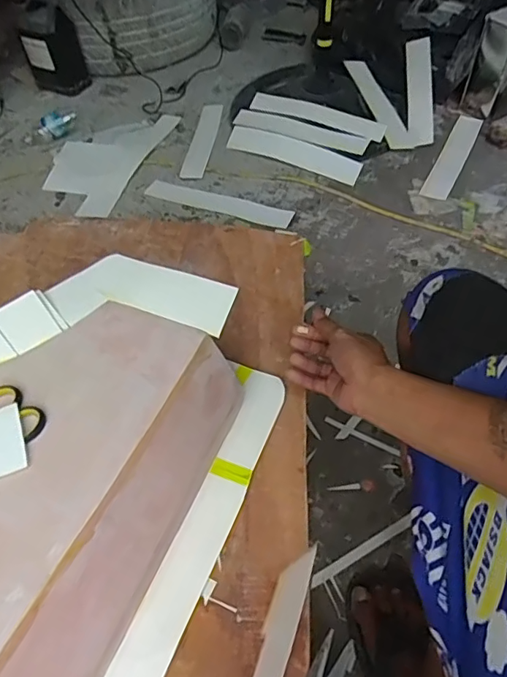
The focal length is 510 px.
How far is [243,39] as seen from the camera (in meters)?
1.712

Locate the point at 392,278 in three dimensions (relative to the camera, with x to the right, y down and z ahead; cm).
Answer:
(28.2, -12.2, 103.1)

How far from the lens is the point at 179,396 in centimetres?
45.6

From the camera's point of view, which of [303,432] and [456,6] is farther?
[456,6]

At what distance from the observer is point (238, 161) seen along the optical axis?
130.9 cm

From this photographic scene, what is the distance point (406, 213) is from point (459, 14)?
71.8 centimetres

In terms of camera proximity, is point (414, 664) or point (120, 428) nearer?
point (120, 428)

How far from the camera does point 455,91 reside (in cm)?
136.4

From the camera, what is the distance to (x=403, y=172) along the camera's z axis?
4.049 feet

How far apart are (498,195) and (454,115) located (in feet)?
1.101

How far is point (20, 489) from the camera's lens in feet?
1.302

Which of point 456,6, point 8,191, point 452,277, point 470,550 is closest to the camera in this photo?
point 470,550

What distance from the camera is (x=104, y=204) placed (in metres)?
1.205

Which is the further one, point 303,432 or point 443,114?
point 443,114

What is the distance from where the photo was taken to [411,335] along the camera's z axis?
1.634 feet

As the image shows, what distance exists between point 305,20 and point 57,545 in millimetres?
1935

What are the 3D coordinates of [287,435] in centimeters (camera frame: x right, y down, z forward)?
(3.7, 10.6, 55.9)

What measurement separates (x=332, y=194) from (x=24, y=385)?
923 mm

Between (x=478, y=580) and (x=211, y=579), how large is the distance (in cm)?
23.5

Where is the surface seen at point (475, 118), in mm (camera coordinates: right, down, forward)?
(595, -589, 1358)

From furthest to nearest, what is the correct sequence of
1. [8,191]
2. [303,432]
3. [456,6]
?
[456,6], [8,191], [303,432]

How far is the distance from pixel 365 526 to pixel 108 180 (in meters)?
0.994

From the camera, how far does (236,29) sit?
170.8 cm
